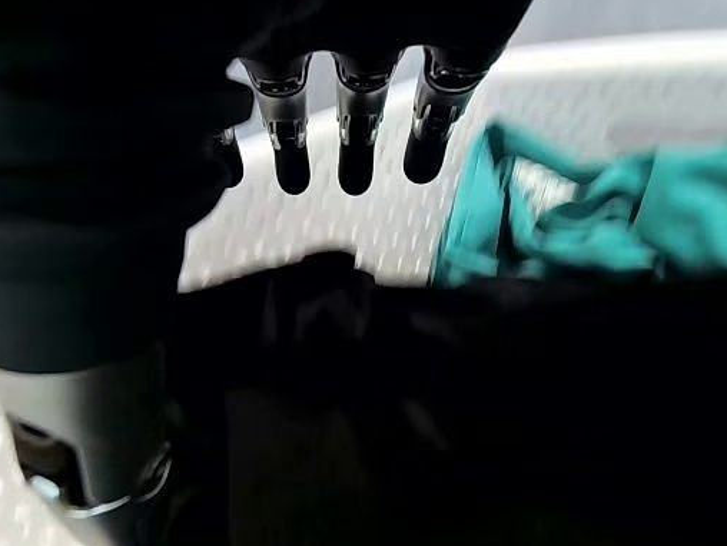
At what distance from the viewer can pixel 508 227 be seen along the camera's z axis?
0.259 metres

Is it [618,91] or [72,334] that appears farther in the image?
[618,91]

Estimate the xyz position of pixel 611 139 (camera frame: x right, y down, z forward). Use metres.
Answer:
(0.136, -0.073, 0.270)

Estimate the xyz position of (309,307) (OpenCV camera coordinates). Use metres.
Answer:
(-0.016, 0.010, 0.132)

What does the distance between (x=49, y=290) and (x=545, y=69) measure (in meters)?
0.292

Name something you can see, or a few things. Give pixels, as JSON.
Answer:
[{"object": "black cloth", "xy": [454, 424]}, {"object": "teal cloth", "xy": [653, 208]}]

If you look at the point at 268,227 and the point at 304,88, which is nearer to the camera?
the point at 304,88

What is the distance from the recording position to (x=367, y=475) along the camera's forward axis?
8.8 centimetres

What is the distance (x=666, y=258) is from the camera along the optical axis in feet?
0.656

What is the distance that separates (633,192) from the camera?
22.5cm

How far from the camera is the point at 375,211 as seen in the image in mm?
258

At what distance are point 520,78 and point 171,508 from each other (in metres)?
0.291

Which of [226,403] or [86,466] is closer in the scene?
[86,466]

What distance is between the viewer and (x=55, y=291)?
53mm

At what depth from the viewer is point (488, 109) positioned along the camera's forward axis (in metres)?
0.294

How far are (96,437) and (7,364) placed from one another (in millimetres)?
16

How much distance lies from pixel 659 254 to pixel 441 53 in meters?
0.152

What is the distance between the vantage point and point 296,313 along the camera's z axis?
13.2 cm
